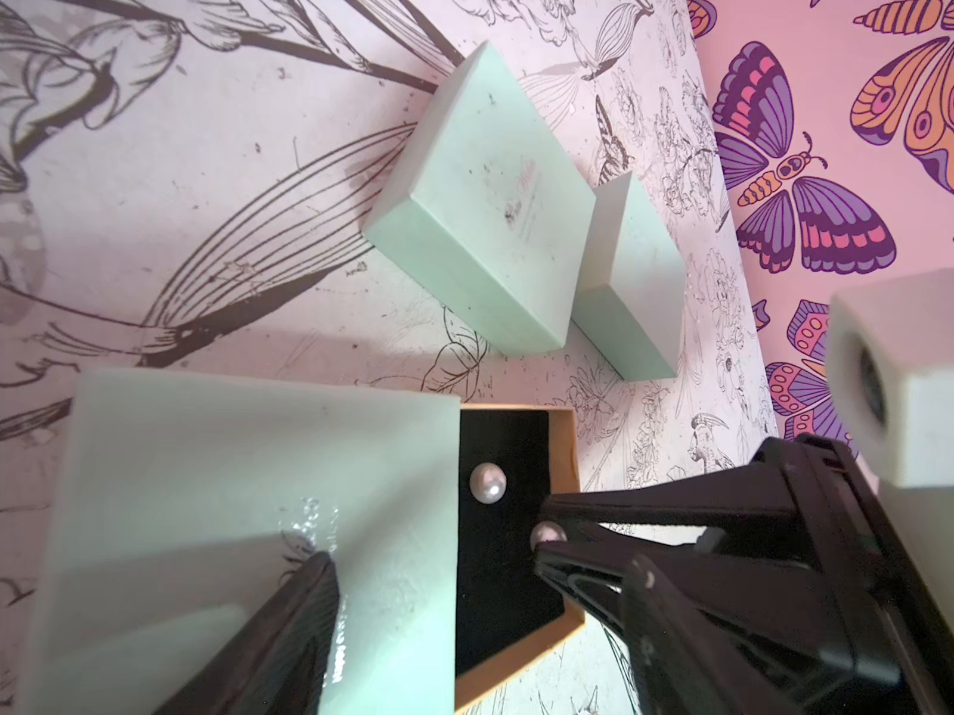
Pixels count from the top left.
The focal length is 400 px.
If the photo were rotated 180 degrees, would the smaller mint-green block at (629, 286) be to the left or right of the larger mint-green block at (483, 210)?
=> left
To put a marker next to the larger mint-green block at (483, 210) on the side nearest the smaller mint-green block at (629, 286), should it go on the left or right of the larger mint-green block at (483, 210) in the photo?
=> right
